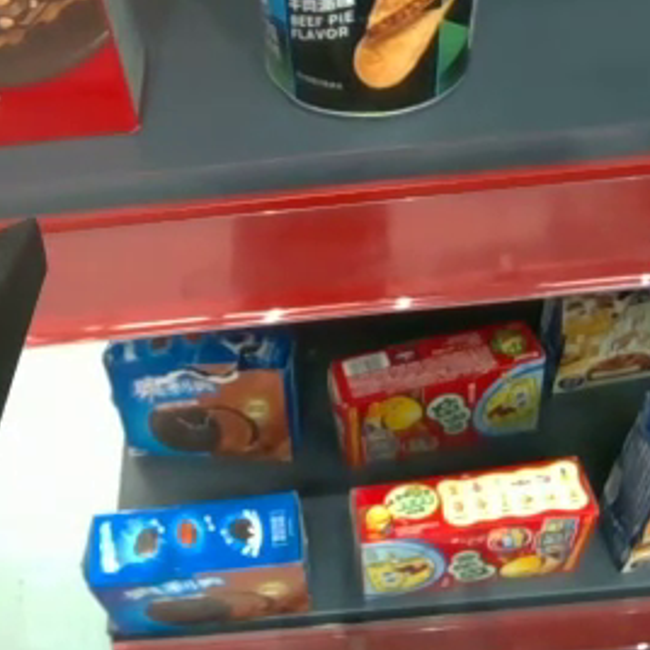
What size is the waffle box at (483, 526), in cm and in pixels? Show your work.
True span ≈ 14.5 cm
Endpoints: (361, 544), (596, 511)
Apparent span = √((596 − 361)² + (544 − 511)²) = 237 px
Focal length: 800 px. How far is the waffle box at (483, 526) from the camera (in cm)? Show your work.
Depth = focal length × true span ÷ apparent span = 800 × 14.5 ÷ 237 = 48.9 cm
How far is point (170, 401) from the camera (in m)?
0.571
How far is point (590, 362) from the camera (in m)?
0.585
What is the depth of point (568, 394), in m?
0.606
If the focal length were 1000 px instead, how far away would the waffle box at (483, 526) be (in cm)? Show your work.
Depth = focal length × true span ÷ apparent span = 1000 × 14.5 ÷ 237 = 61.2 cm
